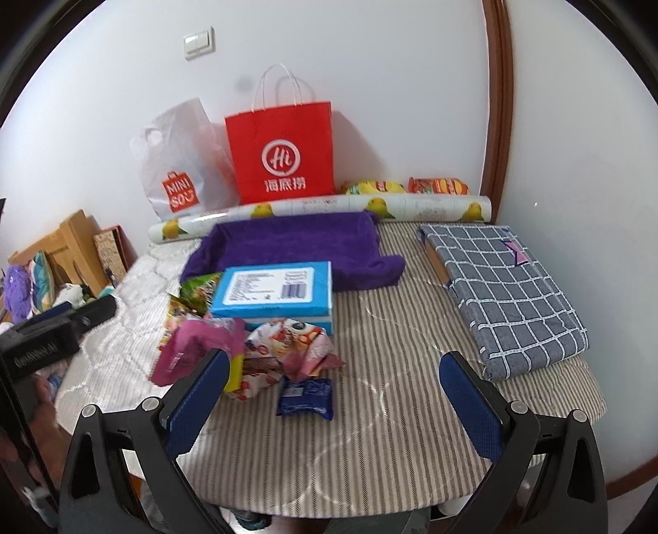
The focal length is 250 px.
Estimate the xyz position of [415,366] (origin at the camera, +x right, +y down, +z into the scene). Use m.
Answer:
(0.098, 0.105, 0.281)

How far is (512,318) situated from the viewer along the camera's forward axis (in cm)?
29.1

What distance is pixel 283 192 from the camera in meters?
0.556

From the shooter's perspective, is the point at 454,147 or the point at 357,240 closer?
the point at 357,240

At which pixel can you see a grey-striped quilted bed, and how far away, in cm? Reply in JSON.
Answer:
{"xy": [391, 431], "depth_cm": 22.4}

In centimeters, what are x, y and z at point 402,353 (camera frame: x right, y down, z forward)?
(8.5, 9.2, 29.6)

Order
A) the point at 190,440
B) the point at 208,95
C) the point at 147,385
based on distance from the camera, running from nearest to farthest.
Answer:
the point at 190,440 → the point at 147,385 → the point at 208,95

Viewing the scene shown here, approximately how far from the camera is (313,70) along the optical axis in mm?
465

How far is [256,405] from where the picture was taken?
0.252 metres

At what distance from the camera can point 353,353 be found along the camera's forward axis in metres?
0.303

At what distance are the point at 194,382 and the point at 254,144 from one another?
53.0 cm

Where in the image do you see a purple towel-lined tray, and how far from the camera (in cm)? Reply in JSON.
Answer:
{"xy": [288, 242], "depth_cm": 50.5}

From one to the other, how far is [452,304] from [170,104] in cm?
82.9

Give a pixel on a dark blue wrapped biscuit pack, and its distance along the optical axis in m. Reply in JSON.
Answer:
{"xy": [305, 397], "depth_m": 0.242}

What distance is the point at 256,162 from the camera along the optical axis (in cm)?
50.5

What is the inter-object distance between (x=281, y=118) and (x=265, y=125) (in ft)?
0.123

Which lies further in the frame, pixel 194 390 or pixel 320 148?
pixel 320 148

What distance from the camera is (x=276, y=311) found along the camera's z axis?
29.6 cm

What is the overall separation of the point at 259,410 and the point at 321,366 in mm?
89

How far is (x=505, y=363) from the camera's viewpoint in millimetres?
239
